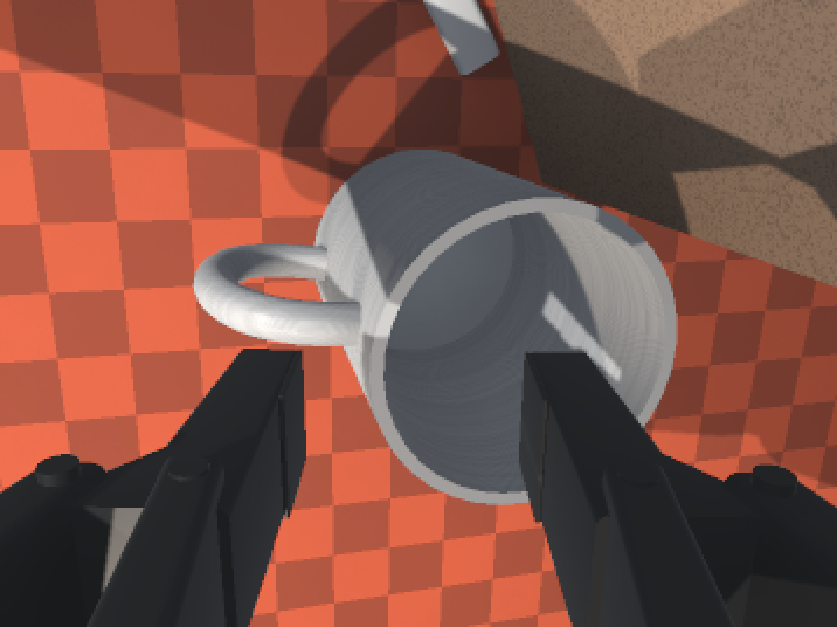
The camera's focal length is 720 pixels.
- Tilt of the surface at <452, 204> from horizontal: 90°
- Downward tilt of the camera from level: 66°
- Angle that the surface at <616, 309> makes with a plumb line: 0°
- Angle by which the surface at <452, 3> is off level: 1°
